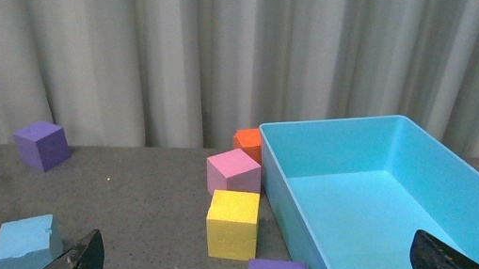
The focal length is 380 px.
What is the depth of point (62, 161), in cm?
66.4
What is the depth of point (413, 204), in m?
0.551
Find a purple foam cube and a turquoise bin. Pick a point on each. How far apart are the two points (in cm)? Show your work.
Purple foam cube: pixel (41, 142), depth ≈ 61.7 cm
Turquoise bin: pixel (353, 184), depth ≈ 59.6 cm
Difference in the image plane ≈ 51.2 cm
Depth difference = 61.7 - 59.6 = 2.1 cm
Distance = √(difference in the image plane² + depth difference²) = √(51.2² + 2.1²) = 51.2 cm
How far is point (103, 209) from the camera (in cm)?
55.0
